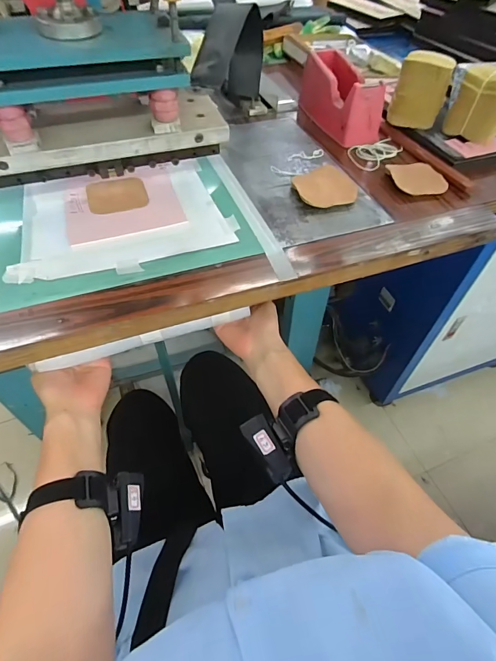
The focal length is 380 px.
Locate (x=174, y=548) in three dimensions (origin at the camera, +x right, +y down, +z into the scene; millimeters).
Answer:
(-88, 260, 456)

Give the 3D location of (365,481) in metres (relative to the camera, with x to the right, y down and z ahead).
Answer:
(0.105, 0.135, 0.341)

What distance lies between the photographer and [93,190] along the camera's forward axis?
1.823 ft

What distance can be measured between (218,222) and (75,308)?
217mm

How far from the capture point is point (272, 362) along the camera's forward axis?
0.46 m

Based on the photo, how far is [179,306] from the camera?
43.5cm

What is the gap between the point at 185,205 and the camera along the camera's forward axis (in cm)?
54.0

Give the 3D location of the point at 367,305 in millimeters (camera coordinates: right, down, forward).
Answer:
(331, -68, 1062)

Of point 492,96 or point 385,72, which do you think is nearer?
point 492,96

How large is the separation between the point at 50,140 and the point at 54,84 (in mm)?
60

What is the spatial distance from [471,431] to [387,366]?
40.6 centimetres

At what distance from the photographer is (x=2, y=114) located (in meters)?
0.39

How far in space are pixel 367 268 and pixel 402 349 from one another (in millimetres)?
591

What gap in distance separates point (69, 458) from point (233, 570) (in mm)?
198

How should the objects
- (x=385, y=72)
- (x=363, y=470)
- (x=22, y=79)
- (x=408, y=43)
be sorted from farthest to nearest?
(x=408, y=43) > (x=385, y=72) > (x=22, y=79) > (x=363, y=470)

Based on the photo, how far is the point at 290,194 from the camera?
578 mm

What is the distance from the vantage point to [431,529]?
0.990 ft

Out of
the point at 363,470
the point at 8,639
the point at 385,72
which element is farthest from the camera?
the point at 385,72

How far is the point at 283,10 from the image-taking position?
3.180 ft

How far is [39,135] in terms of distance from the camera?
0.43 meters

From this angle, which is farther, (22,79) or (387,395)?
(387,395)

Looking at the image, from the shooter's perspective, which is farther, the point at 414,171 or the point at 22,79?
the point at 414,171

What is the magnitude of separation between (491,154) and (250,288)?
0.49 meters
